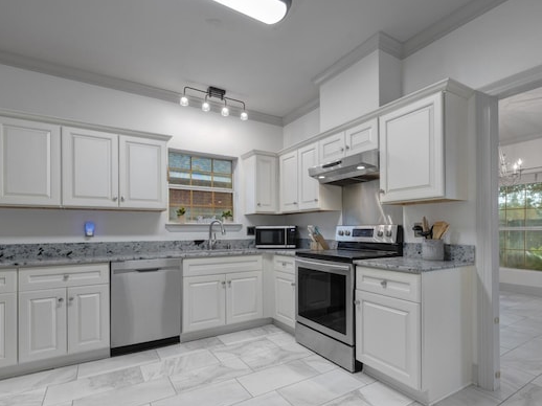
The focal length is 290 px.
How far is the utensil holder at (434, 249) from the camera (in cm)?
223.8
